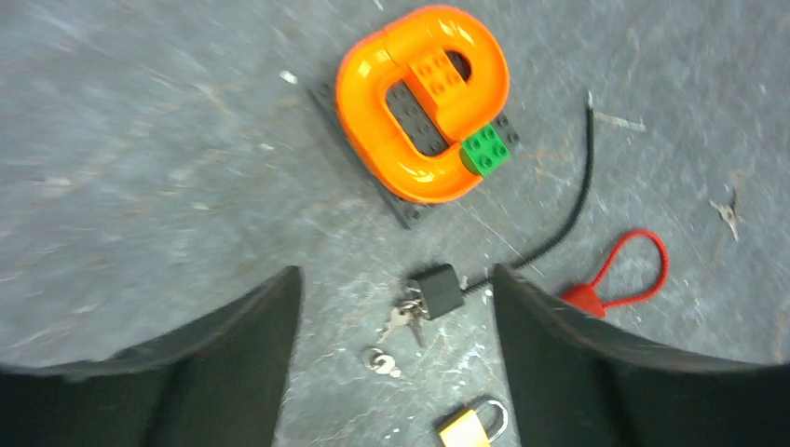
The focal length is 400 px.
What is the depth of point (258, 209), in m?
0.28
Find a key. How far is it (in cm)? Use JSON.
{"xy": [401, 317], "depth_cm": 29.7}
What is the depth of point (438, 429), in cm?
29.8
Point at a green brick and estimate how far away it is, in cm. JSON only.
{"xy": [483, 148], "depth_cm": 30.3}
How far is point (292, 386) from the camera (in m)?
0.27
